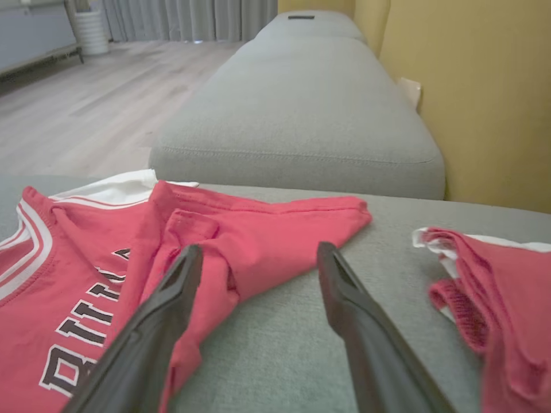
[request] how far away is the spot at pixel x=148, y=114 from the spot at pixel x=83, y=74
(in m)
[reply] 1.22
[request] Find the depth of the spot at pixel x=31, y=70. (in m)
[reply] 2.36
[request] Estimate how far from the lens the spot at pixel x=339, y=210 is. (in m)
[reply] 0.28
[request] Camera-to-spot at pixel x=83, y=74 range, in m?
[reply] 2.21
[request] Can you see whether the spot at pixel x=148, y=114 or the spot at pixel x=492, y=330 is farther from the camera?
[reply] spot at pixel x=148, y=114
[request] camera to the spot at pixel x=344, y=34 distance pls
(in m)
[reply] 1.38
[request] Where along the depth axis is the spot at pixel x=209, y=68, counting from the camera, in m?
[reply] 2.30
